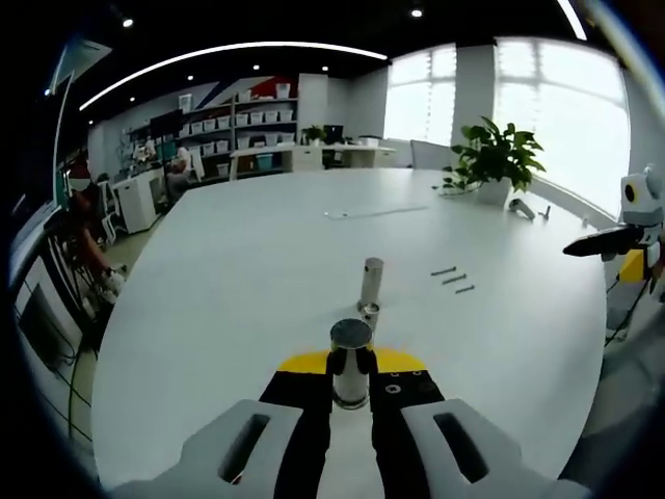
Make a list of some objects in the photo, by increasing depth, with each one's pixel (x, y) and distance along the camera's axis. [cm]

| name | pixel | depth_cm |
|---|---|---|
| green potted plant | [493, 161] | 65.6 |
| gray office chair | [426, 155] | 132.8 |
| white desk | [295, 157] | 259.4 |
| green potted plant | [314, 134] | 291.9 |
| white storage bin | [241, 120] | 380.8 |
| white storage bin | [283, 89] | 381.0 |
| white storage bin | [207, 149] | 387.3 |
| white storage bin | [256, 117] | 390.3 |
| white storage bin | [270, 116] | 402.4 |
| white storage bin | [271, 139] | 429.9 |
| blue bin | [264, 162] | 435.3 |

